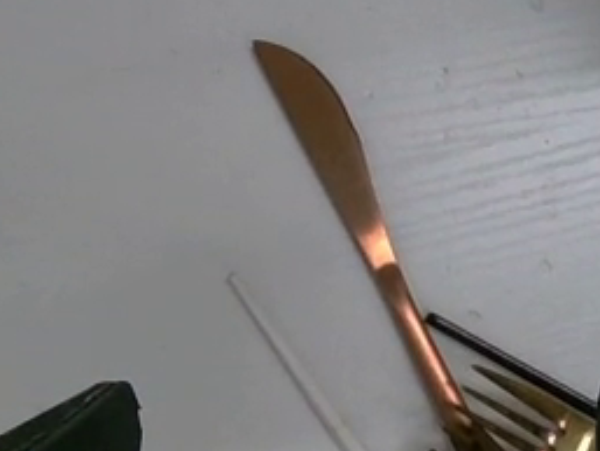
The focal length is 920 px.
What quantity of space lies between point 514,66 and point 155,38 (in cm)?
10.1

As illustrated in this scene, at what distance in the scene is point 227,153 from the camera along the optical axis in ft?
0.846

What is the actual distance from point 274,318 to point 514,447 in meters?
0.074

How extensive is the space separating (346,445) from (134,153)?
9.9 centimetres

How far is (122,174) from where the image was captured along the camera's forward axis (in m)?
0.259

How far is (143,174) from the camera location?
0.848 feet

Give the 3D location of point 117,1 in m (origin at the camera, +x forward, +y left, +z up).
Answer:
(0.267, 0.050, 0.062)

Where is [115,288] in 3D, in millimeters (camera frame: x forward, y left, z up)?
(254, 49, -18)

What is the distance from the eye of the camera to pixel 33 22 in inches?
10.53

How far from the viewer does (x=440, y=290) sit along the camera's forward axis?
0.248 meters

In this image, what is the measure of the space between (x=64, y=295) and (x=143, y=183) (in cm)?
3.7

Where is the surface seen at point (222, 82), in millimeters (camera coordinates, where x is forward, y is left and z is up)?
(261, 21, 39)

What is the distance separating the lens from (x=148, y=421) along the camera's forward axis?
0.814 ft

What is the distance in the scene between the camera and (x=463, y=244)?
0.819ft

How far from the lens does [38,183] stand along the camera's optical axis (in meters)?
0.260

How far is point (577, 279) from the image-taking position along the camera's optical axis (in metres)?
0.246

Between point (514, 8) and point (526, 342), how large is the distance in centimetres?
9.4
